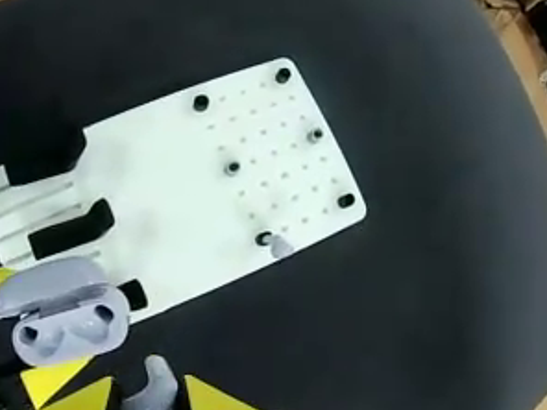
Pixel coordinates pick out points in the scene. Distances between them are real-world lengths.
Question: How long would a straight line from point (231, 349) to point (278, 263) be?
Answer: Around 7.8cm.

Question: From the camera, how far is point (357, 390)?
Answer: Roughly 31.5cm from the viewpoint.

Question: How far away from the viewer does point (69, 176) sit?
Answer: Somewhere near 27.2cm.

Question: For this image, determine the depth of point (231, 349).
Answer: Close to 29.0cm.

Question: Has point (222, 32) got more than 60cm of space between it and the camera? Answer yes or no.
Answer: No.

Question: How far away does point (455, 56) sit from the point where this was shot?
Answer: It's roughly 42.6cm from the lens.

